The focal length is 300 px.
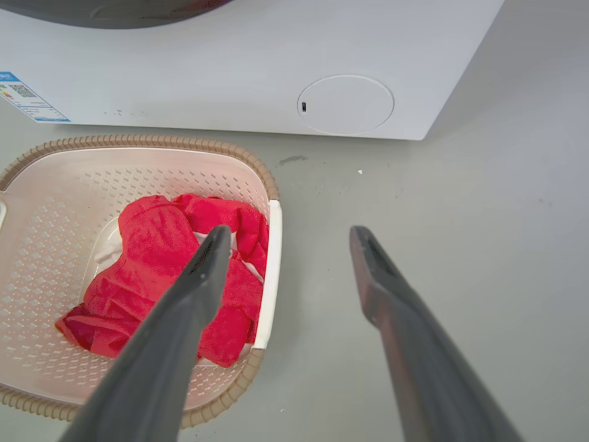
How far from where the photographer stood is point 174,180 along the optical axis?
35.8 centimetres

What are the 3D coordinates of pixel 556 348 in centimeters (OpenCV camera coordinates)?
(30.0, 14.7, 35.0)

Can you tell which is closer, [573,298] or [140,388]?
[140,388]

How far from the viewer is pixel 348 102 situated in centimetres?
36.9

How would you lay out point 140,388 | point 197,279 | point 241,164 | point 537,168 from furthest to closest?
point 537,168, point 241,164, point 197,279, point 140,388

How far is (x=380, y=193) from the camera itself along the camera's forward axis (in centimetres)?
42.8

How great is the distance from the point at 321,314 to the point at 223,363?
13.0 cm

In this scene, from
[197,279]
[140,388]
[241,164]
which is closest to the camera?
[140,388]

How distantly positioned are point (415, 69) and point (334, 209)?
0.630ft

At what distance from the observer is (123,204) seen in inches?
16.21

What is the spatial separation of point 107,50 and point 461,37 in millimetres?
366

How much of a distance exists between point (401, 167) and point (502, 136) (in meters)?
0.156

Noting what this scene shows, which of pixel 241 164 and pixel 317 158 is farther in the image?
pixel 317 158

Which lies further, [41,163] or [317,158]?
[317,158]

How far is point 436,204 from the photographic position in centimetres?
41.6

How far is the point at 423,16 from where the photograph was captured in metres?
0.258

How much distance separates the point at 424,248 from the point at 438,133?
18.0 centimetres

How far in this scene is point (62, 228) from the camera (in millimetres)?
374

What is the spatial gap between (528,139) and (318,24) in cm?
36.2

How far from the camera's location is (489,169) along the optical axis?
1.408 ft

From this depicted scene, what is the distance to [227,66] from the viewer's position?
0.335 metres

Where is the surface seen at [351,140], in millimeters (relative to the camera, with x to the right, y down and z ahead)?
(85, -122, 459)

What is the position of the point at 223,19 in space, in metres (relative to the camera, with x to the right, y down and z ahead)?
(-0.068, -0.189, 0.279)
